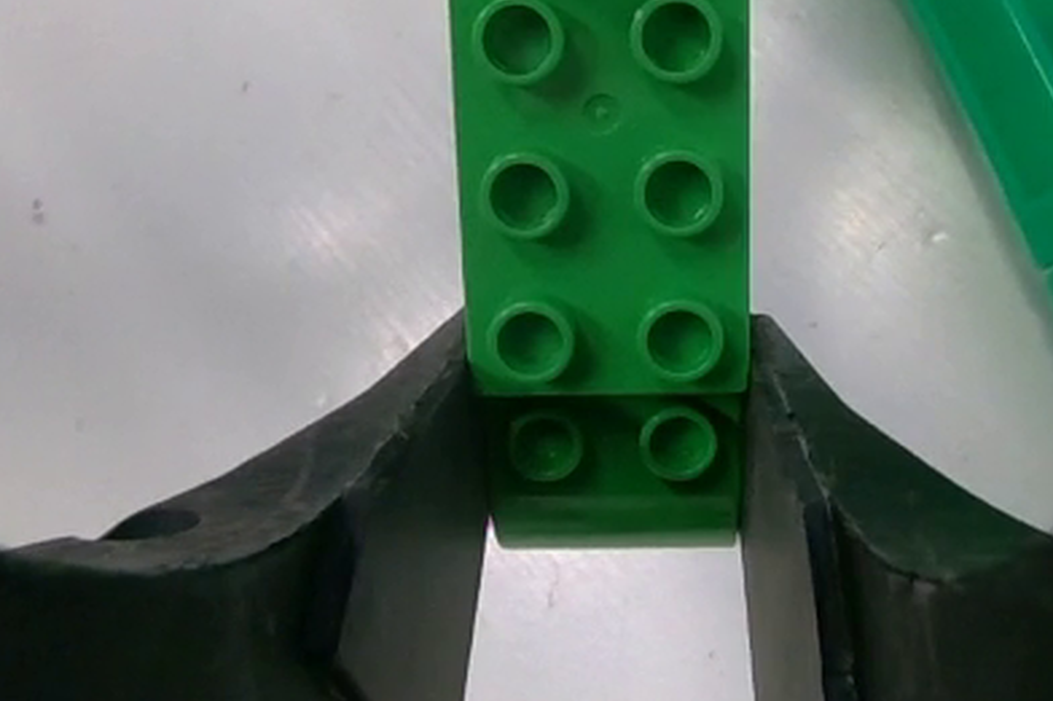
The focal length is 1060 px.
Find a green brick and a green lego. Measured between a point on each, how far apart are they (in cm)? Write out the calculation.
Green brick: pixel (600, 73), depth: about 11.6 cm
Green lego: pixel (589, 471), depth: about 13.0 cm
Gap across the image: about 4.7 cm
Depth gap = 13.0 - 11.6 = 1.4 cm
Straight-line distance = sqrt(gap across the image^2 + depth gap^2) = sqrt(4.7^2 + 1.4^2) = 4.9 cm
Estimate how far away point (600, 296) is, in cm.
12.2
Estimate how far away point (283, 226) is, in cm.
32.4
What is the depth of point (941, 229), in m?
0.279
